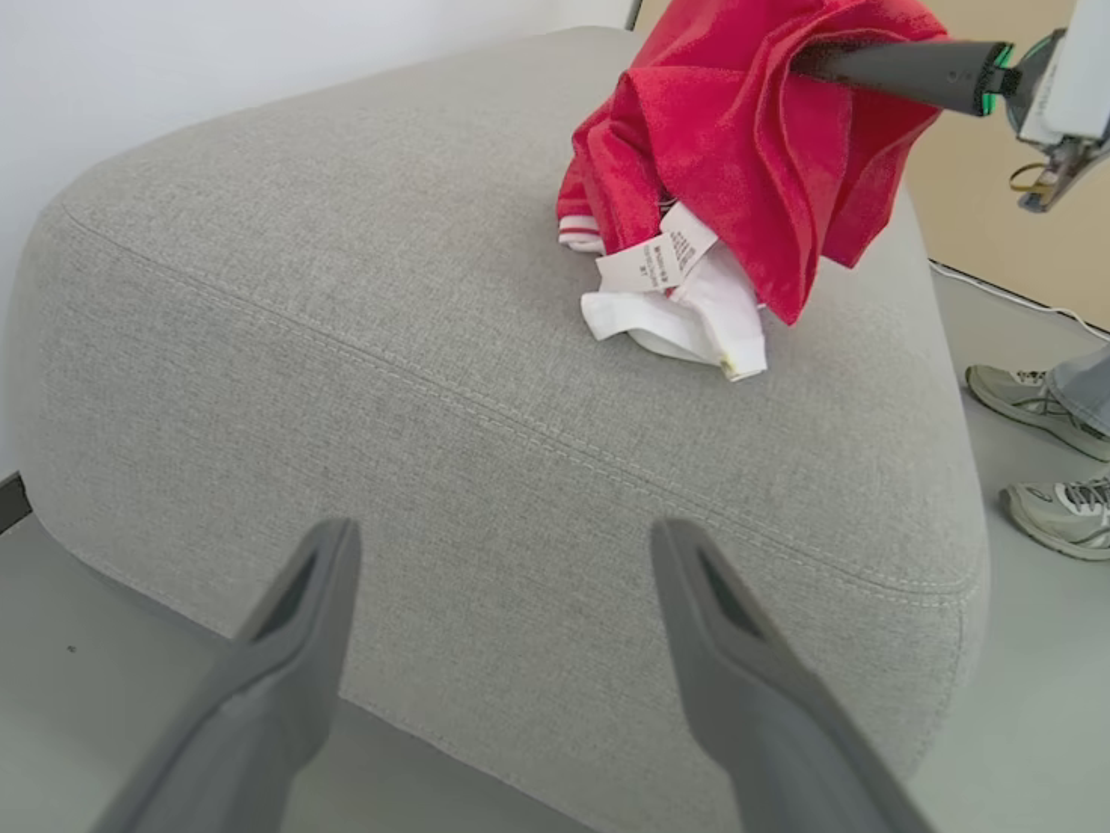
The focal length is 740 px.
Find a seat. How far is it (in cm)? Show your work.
Pixel: (400, 323)
Opposite edges: (100, 165), (987, 627)
Span in the image = sqrt((987 - 100)^2 + (627 - 165)^2) = 1000 px
True span ≈ 49.5 cm
Depth = focal length * true span / span in the image = 740 * 49.5 / 1000 = 36.6 cm
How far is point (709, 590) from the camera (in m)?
0.09
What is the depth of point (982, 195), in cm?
154.1
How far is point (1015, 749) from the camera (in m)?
0.69
